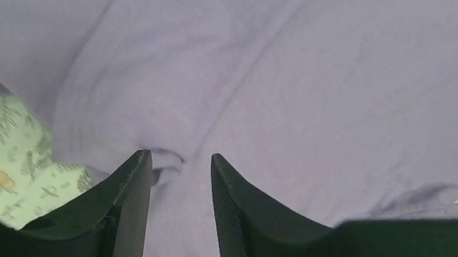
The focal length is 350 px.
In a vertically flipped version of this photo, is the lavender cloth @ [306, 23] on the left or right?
Right
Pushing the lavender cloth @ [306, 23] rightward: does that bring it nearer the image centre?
No
